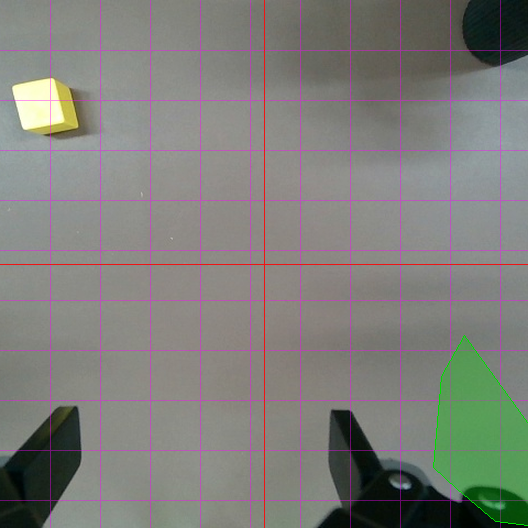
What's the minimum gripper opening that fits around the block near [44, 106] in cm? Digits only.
6.6

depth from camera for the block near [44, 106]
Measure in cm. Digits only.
47.4

